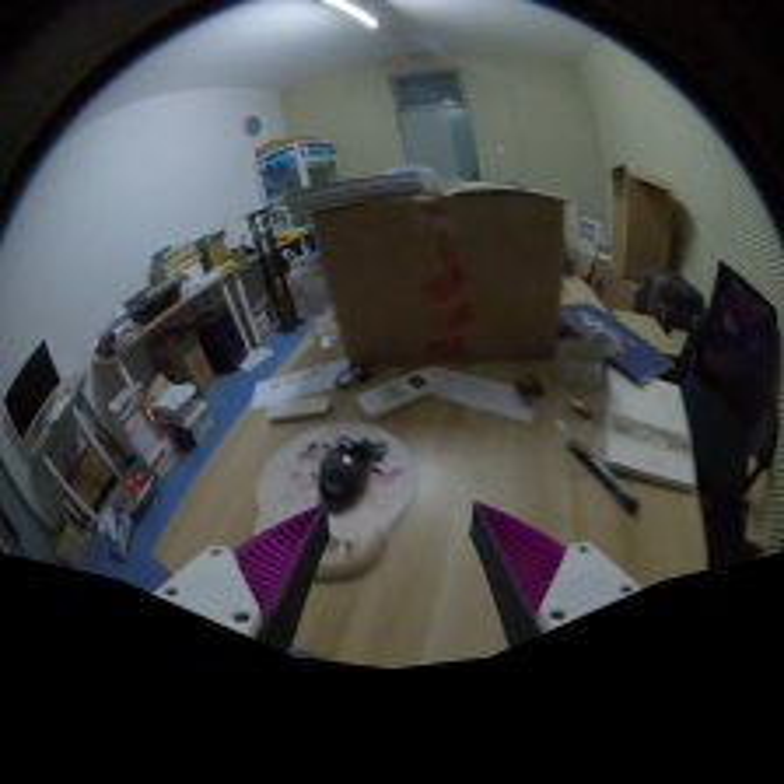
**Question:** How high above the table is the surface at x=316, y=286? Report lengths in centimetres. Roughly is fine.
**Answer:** Its height is 15 centimeters.

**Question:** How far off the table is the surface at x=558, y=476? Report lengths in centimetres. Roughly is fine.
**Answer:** It's 0 centimeters up.

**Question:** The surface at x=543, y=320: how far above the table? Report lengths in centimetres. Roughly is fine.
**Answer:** It's 9 centimeters up.

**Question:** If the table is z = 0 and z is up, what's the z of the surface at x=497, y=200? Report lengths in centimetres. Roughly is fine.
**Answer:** It's 30 centimeters up.

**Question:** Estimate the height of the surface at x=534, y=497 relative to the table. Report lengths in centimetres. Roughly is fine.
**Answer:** Its height is 0 centimeters.

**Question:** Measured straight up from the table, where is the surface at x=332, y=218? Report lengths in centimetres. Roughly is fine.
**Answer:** Its height is 30 centimeters.

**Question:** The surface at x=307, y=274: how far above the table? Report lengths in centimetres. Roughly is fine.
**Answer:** Its height is 18 centimeters.

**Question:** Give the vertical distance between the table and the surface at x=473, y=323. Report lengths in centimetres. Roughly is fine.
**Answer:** It's 9 centimeters up.

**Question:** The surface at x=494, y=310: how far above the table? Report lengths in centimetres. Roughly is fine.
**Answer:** Its height is 11 centimeters.

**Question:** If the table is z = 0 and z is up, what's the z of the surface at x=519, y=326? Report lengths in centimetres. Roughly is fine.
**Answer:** It's 8 centimeters up.

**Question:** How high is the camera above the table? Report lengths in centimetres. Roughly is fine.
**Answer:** The camera is at 34 centimeters.

